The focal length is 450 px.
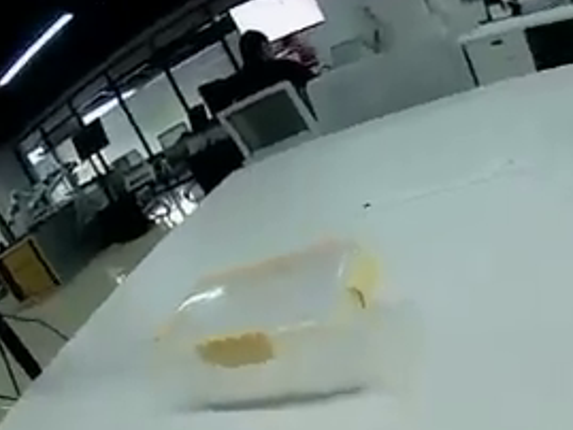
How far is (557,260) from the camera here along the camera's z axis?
330 mm

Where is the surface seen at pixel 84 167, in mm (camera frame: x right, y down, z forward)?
(-2498, -661, 5193)

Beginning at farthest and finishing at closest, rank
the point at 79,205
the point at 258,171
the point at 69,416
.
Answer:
the point at 79,205, the point at 258,171, the point at 69,416

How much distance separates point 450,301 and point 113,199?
512.9 cm

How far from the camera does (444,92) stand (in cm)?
111.6

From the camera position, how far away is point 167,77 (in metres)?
5.28

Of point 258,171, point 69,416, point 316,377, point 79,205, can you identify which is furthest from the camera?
point 79,205

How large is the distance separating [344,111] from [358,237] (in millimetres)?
758

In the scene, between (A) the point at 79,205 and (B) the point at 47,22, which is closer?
(B) the point at 47,22

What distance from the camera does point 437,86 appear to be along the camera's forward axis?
1.12 m

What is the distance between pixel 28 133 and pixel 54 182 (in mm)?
1364

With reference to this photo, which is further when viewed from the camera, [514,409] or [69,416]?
[69,416]

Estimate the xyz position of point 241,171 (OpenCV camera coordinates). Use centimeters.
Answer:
(-12.8, -12.7, 129.1)

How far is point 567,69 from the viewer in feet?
2.95

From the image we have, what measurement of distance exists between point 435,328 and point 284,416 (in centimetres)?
13.5

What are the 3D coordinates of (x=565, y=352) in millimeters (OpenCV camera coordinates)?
(185, 83, 244)

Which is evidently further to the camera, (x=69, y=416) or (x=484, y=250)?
(x=69, y=416)

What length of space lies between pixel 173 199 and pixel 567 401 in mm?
5207

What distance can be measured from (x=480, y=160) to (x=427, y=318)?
1.106 ft

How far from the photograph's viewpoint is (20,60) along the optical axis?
14.064 feet

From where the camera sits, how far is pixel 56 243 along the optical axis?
452.8 cm

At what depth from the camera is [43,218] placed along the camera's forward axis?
4.62 metres

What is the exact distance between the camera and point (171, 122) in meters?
5.49
